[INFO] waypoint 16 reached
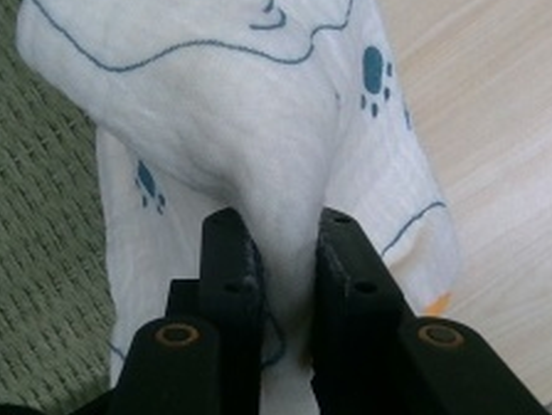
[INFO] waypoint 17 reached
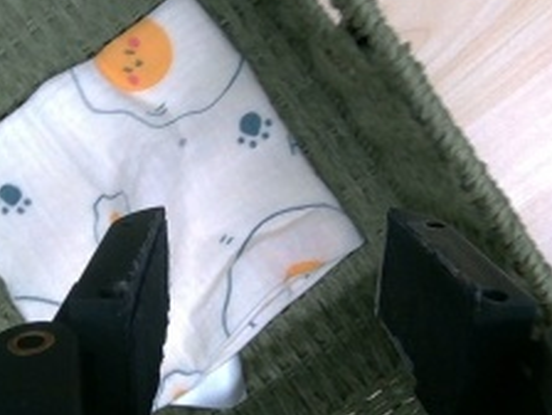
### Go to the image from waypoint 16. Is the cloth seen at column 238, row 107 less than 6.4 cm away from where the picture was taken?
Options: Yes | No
No

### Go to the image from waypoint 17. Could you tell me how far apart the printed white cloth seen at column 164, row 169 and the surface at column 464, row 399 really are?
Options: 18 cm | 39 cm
18 cm

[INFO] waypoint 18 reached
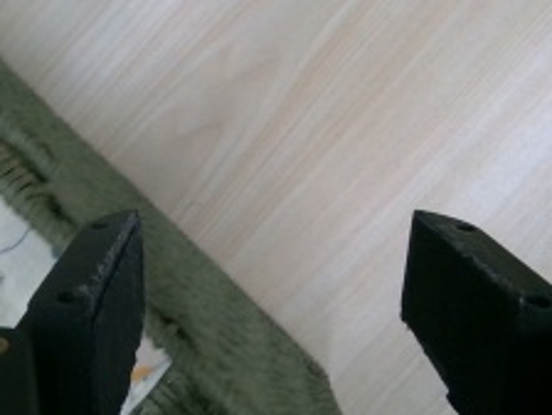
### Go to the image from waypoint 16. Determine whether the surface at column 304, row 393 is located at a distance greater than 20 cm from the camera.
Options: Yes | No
No

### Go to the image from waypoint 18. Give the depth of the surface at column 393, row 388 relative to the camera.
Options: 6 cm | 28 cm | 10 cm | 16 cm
28 cm

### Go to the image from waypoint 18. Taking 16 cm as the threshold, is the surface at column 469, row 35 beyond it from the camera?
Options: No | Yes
Yes

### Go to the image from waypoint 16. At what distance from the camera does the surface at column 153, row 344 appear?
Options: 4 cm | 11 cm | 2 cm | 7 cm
7 cm

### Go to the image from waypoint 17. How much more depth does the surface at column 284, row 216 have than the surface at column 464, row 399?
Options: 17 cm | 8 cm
17 cm

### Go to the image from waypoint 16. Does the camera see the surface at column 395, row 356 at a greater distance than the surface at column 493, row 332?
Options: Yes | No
No

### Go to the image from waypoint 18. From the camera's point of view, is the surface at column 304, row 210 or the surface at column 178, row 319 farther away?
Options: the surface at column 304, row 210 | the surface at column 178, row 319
the surface at column 304, row 210

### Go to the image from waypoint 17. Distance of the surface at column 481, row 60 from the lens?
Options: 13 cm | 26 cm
26 cm

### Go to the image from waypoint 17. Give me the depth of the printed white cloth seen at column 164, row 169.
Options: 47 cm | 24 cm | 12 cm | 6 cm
24 cm

